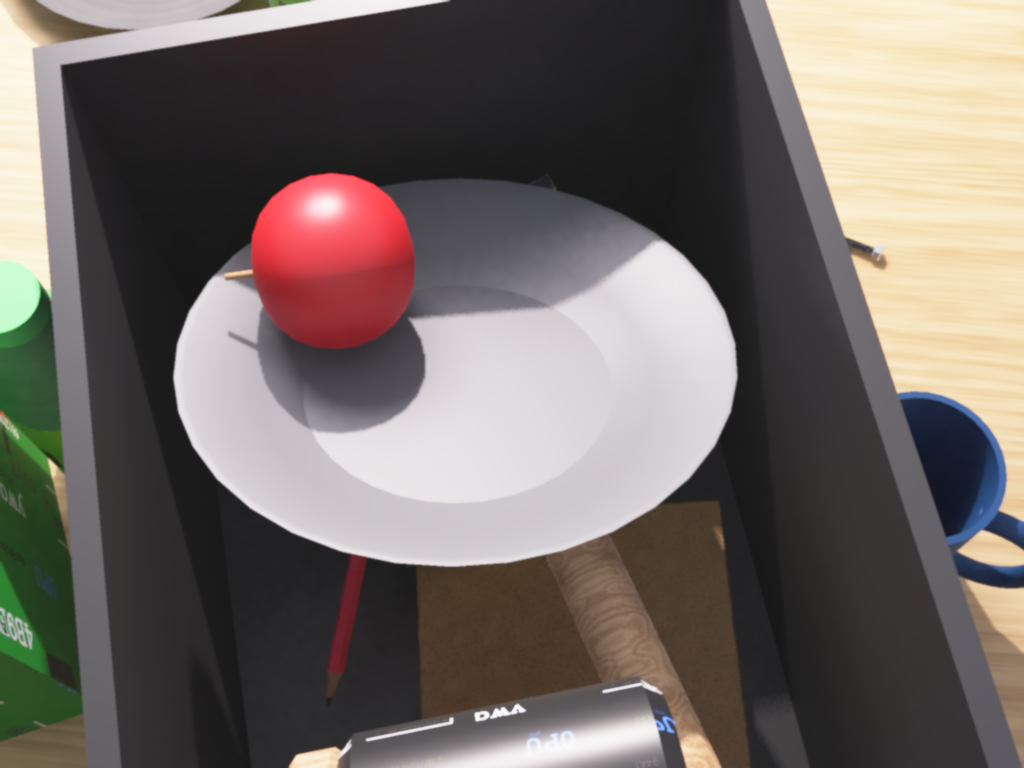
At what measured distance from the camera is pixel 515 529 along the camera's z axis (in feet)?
1.409

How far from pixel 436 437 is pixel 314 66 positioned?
0.148m

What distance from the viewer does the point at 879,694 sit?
0.468 metres

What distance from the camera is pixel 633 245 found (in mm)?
523

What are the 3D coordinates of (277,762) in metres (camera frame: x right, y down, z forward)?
(-0.104, 0.167, 0.590)

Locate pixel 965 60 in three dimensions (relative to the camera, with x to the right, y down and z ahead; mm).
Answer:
(249, -177, 733)

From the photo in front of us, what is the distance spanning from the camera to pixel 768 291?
0.512 metres

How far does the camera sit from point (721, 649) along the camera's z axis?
1.797 ft

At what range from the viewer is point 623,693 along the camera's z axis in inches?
15.48

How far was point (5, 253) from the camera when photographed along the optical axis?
69.0 centimetres

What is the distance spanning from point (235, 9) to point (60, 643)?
37.0 cm

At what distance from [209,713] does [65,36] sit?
1.349 feet

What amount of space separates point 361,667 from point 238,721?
60 millimetres

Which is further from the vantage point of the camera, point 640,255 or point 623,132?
point 623,132

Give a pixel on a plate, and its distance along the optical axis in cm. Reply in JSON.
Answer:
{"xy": [473, 388], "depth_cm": 49.1}

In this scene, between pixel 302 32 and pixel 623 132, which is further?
pixel 623 132

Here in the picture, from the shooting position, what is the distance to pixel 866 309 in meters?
0.433
